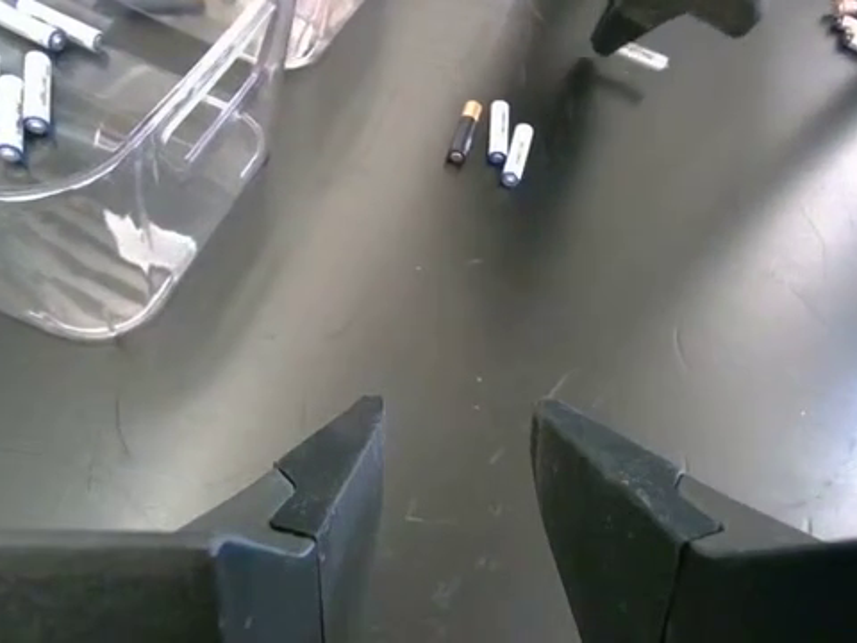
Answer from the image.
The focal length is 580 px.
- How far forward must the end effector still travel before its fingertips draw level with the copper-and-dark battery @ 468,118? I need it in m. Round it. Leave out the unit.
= 0.25
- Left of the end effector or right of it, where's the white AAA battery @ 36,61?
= left
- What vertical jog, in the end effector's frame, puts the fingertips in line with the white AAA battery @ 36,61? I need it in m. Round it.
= up 0.08
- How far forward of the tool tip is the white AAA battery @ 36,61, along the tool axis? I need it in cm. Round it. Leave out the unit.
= 20
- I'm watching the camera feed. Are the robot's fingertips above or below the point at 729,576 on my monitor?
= Above.
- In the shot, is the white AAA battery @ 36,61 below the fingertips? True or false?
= False.
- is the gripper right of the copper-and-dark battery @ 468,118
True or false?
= False.
